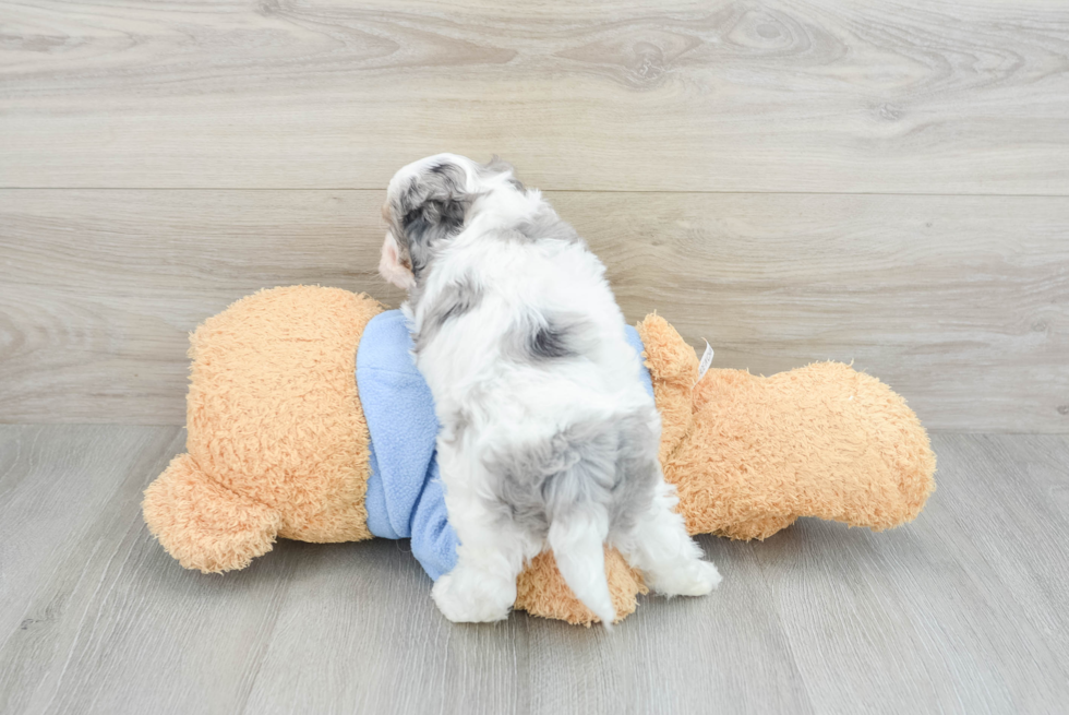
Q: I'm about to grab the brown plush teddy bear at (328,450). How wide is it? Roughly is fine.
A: 217 mm.
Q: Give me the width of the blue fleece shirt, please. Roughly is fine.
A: 183 mm.
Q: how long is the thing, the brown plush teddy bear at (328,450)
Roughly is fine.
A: 493 mm.
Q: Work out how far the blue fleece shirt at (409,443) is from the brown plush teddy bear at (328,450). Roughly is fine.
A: 52 mm.
